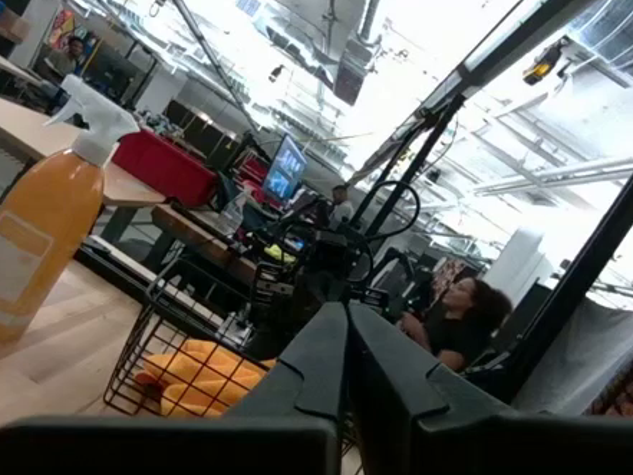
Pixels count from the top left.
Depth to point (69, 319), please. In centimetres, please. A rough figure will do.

58 centimetres

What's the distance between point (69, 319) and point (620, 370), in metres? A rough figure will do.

2.96 metres

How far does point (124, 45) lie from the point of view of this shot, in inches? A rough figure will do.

189 inches

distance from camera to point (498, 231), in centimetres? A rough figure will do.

490 centimetres

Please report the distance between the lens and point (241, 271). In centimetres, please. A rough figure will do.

190 centimetres

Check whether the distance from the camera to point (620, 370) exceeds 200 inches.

nope

